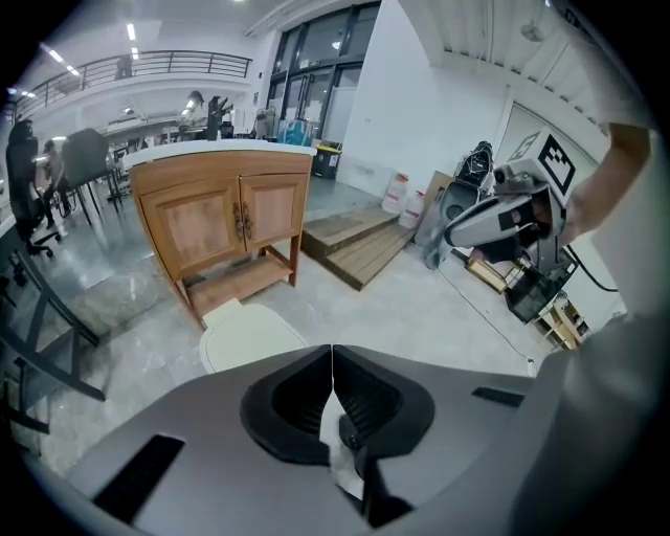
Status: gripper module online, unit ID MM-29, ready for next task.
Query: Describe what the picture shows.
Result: A wide-angle view over a gripper's dark jaws shows a bright indoor workspace with a wooden cabinet, wooden steps, chairs, and a person's arm beside a second gripper device with a black-and-white marker.
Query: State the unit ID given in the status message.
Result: MM-29
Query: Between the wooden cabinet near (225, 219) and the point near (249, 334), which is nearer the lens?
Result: The point near (249, 334).
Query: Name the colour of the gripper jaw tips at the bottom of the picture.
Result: The jaw tips are black.
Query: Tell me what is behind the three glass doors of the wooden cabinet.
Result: The cabinet has two solid wooden doors, not three glass ones.
